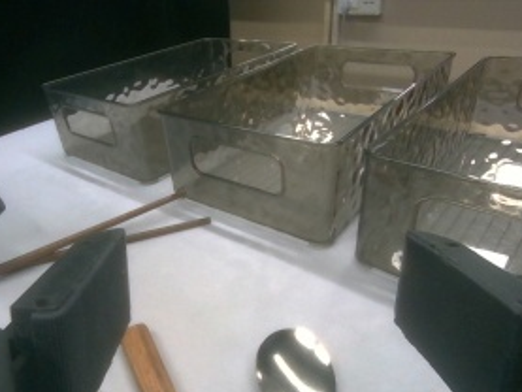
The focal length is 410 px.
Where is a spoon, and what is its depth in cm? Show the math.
Pixel: (296, 381)
Endpoints: (261, 389), (334, 389)
Apparent size = 334 − 261 = 73 px
True size ≈ 3.4 cm
Depth = focal length × true size / apparent size = 410 × 3.4 / 73 = 19.1 cm
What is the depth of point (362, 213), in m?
0.248
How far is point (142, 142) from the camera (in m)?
0.361
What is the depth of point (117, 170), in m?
0.406
